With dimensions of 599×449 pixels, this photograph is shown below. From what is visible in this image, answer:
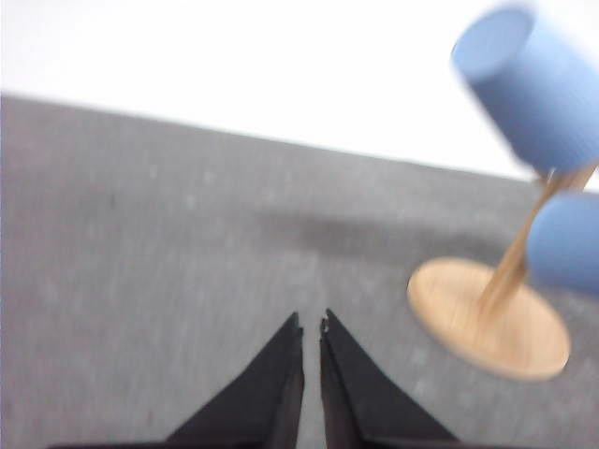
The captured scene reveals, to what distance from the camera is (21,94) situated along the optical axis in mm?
628

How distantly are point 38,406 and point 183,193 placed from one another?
288 millimetres

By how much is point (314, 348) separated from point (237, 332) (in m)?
0.061

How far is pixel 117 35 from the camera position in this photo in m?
0.612

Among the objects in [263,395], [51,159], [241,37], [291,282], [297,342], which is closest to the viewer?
[263,395]

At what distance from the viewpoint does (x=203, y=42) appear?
637 millimetres

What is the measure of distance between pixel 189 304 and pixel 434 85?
1.920ft

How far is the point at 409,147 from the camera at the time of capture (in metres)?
0.789

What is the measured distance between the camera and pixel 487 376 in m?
0.352

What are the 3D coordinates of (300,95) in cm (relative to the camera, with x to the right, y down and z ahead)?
(-1.8, -21.2, 70.4)

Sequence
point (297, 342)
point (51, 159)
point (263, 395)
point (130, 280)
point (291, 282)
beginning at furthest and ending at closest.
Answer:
point (51, 159), point (291, 282), point (130, 280), point (297, 342), point (263, 395)

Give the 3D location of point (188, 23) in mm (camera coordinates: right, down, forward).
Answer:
(-179, -291, 620)

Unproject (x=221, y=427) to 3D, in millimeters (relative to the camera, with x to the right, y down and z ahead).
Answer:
(-15, 34, 72)

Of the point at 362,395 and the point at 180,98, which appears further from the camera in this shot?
the point at 180,98

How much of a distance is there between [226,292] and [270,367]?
0.921 feet

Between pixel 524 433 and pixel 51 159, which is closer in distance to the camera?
pixel 524 433

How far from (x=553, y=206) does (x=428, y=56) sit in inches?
18.31

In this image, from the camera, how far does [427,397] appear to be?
31.7 centimetres

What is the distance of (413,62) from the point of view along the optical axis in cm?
70.7

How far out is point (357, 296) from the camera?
405 millimetres

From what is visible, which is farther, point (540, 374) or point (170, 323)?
point (540, 374)

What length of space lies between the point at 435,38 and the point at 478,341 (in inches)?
20.46

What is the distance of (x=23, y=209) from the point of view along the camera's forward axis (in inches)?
15.55
